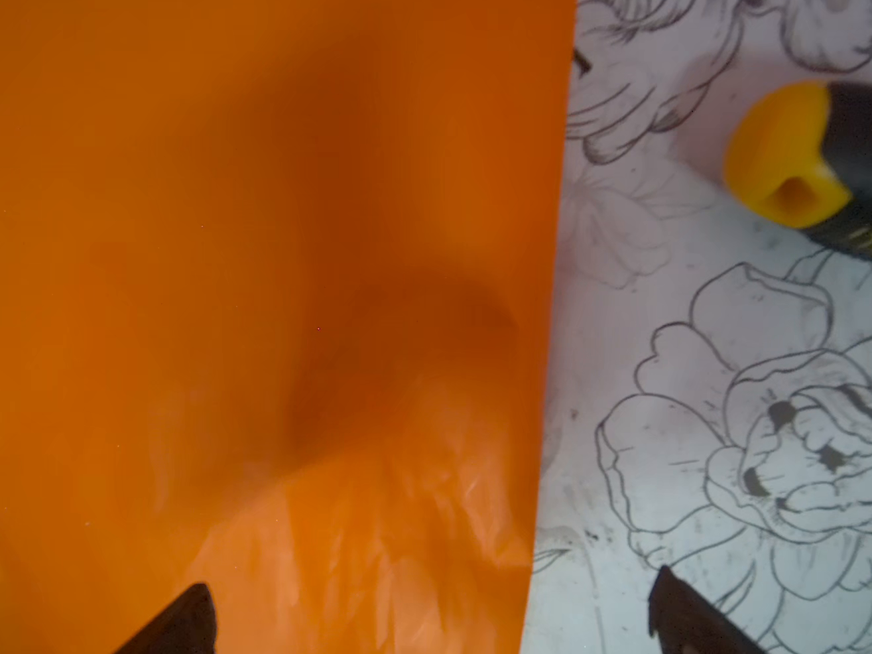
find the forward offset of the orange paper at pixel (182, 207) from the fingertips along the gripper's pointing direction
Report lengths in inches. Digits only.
2.9
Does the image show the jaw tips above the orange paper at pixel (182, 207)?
no
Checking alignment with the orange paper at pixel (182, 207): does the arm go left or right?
left
